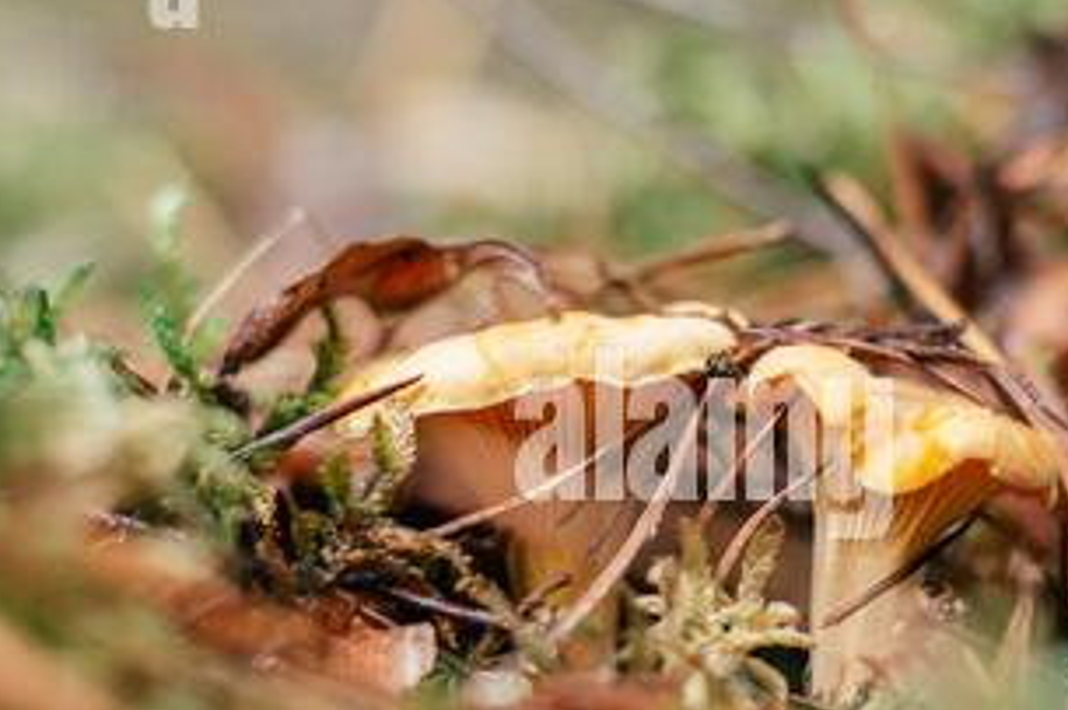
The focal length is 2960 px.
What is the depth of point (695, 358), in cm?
30.5
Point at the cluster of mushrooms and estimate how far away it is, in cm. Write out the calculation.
Pixel: (775, 372)
Edges: (348, 400), (1055, 498)
Size in the image = √((1055 − 348)² + (498 − 400)²) = 714 px
Real size ≈ 7.4 cm
Depth = focal length × real size / size in the image = 2960 × 7.4 / 714 = 30.7 cm
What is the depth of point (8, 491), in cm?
26.6
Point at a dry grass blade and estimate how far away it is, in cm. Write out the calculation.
Pixel: (323, 417)
Edges: (236, 456), (421, 375)
Size in the image = √((421 − 236)² + (456 − 375)²) = 202 px
Real size ≈ 2.1 cm
Depth = focal length × real size / size in the image = 2960 × 2.1 / 202 = 30.8 cm
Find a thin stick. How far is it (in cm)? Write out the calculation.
Pixel: (635, 536)
Edges: (562, 641), (709, 400)
Size in the image = √((709 − 562)² + (641 − 400)²) = 282 px
Real size ≈ 3.0 cm
Depth = focal length × real size / size in the image = 2960 × 3.0 / 282 = 31.5 cm
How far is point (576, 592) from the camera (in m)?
0.315
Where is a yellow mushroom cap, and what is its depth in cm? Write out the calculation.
Pixel: (548, 358)
Edges: (344, 389), (733, 334)
Size in the image = √((733 − 344)² + (389 − 334)²) = 393 px
Real size ≈ 4.0 cm
Depth = focal length × real size / size in the image = 2960 × 4.0 / 393 = 30.1 cm
